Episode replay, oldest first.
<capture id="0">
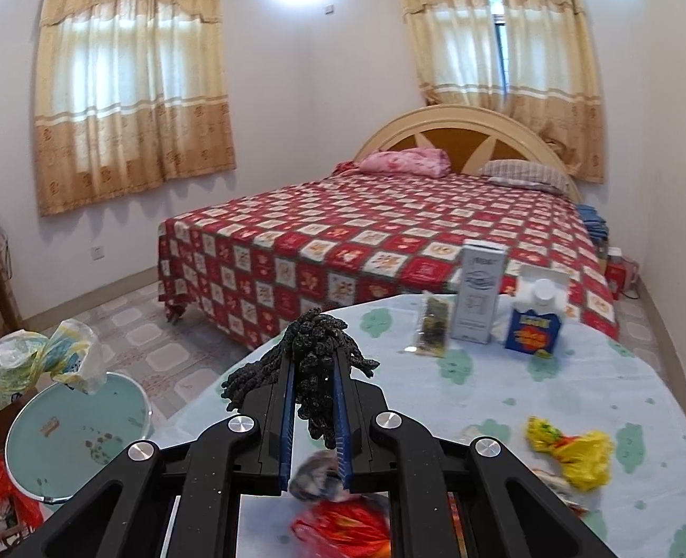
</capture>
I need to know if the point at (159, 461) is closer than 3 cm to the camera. no
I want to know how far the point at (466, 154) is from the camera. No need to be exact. about 228 cm
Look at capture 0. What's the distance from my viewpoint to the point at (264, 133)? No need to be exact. about 261 cm
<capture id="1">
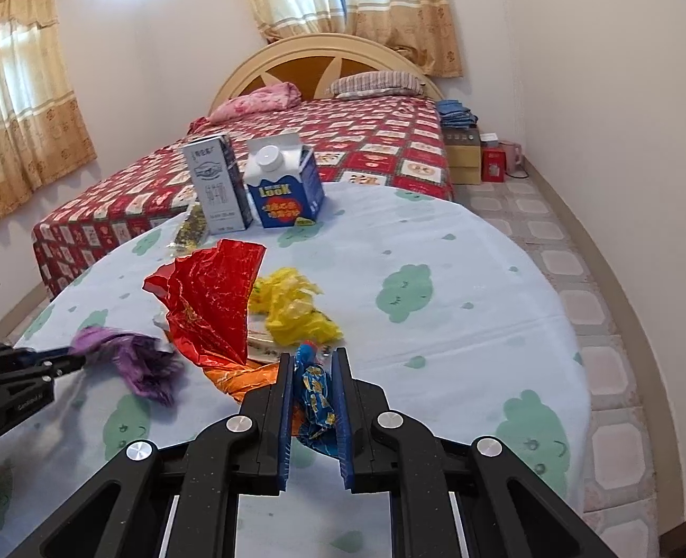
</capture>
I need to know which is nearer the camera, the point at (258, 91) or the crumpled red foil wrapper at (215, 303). the crumpled red foil wrapper at (215, 303)
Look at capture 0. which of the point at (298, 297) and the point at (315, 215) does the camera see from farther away the point at (315, 215)
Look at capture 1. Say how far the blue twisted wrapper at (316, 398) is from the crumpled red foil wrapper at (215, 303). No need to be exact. about 8 cm
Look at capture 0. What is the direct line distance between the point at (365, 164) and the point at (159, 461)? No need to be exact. about 242 cm
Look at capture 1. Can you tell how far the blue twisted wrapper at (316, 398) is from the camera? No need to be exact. about 11 cm
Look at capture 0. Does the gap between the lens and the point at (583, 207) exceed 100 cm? yes
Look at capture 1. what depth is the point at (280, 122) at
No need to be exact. about 138 cm
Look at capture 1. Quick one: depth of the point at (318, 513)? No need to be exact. about 13 cm
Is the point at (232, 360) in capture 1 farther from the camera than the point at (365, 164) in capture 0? no
